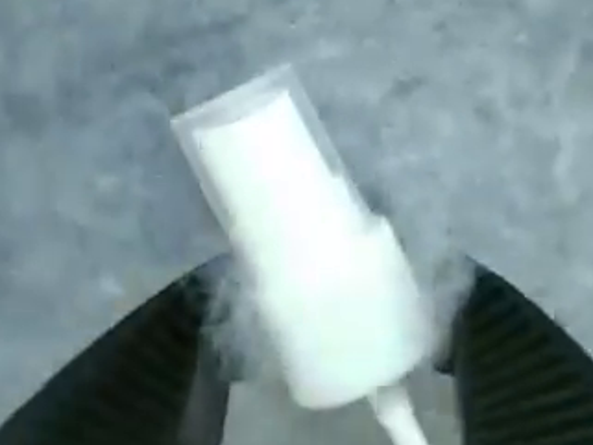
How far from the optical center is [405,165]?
0.124 metres

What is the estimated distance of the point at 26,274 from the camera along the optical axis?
0.463ft

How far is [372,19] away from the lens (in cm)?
11.4

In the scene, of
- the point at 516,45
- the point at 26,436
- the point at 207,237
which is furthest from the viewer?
the point at 207,237

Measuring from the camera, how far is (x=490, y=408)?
0.322 ft

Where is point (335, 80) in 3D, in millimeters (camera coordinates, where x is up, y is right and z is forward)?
(21, 6, 119)

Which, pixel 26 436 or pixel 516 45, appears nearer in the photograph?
pixel 26 436

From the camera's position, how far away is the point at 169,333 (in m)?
0.113

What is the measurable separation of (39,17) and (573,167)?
8.1 cm

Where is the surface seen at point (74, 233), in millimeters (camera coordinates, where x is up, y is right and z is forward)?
(-2, -36, 136)

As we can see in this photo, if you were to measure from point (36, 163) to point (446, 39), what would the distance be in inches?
2.60

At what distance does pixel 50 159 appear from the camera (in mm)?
131

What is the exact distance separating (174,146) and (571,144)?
0.059 metres

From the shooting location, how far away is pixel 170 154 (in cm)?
12.8

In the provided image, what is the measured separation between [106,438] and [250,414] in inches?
2.27

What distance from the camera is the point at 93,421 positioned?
96mm

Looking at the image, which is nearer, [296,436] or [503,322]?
[503,322]

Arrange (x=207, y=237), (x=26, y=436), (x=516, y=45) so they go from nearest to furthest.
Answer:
(x=26, y=436) < (x=516, y=45) < (x=207, y=237)

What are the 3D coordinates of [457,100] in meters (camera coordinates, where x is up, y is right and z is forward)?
(0.018, 0.023, 0.118)

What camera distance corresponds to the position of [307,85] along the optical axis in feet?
0.394
